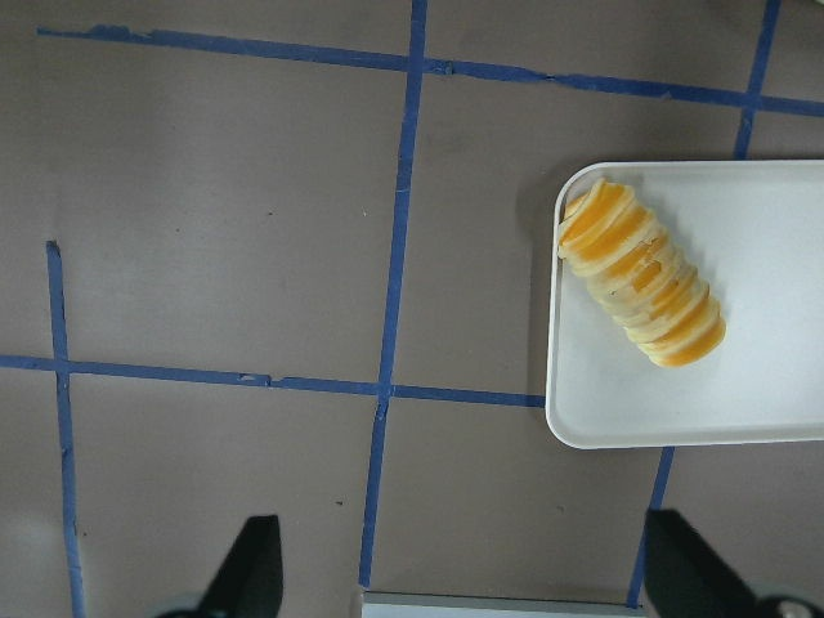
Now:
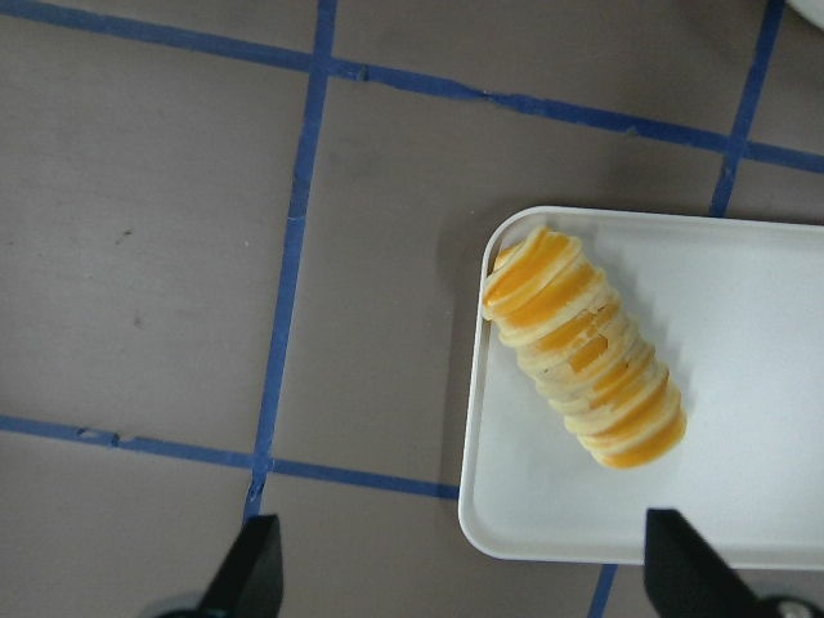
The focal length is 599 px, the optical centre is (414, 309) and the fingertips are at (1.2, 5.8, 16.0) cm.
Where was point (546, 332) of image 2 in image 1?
[613, 262]
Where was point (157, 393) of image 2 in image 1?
[300, 340]
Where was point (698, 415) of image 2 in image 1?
[734, 321]
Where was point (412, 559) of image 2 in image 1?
[509, 457]
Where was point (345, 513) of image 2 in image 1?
[453, 424]
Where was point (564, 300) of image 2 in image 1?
[625, 236]
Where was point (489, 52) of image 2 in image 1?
[550, 42]
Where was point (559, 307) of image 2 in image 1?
[622, 241]
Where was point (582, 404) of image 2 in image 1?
[643, 317]
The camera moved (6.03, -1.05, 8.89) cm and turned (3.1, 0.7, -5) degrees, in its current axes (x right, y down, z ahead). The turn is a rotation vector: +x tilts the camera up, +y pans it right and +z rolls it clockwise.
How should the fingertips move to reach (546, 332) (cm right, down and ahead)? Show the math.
Match in image 1: (613, 262)
Lens distortion: small
Corrected for the turn = (613, 262) rotated by (-3.1, -0.7, 5) degrees = (606, 312)
Shift in x = 606 − 546 = 60 px
Pixels from centre = 606 − 414 = 192 px
Depth = (focal length × move right − pixels from centre × move ahead) / shift = (599 × 6.03 − 192 × 8.89) / 60 = (3611.97 − 1706.88) / 60 = 1905.09 / 60 = 31.8 cm
Right of the camera = (x − centre x) × depth / focal length = (546 − 414) × 31.8 / 599 = 7.0 cm
Down from the camera = (y − centre y) × depth / focal length = (332 − 309) × 31.8 / 599 = 1.2 cm
From the fingertips = (right, down, depth) − fingertips = (7.0, 1.2, 31.8) − (1.2, 5.8, 16.0) = (5.8, -4.6, 15.8) cm
If I closed now, would that point be between the fingertips? no
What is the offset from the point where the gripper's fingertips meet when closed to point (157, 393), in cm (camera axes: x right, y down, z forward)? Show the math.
Match in image 1: (300, 340)
Lens distortion: small
Corrected for the turn = (300, 340) rotated by (-3.1, -0.7, 5) degrees = (288, 362)
Shift in x = 288 − 157 = 131 px
Pixels from centre = 288 − 414 = -126 px
Depth = (focal length × move right − pixels from centre × move ahead) / shift = (599 × 6.03 − (-126) × 8.89) / 131 = (3611.97 − (-1120.14)) / 131 = 4732.11 / 131 = 36.1 cm
Right of the camera = (x − centre x) × depth / focal length = (157 − 414) × 36.1 / 599 = -15.5 cm
Down from the camera = (y − centre y) × depth / focal length = (393 − 309) × 36.1 / 599 = 5.1 cm
From the fingertips = (right, down, depth) − fingertips = (-15.5, 5.1, 36.1) − (1.2, 5.8, 16.0) = (-16.7, -0.7, 20.1) cm
If I closed now, would that point be between the fingertips? no
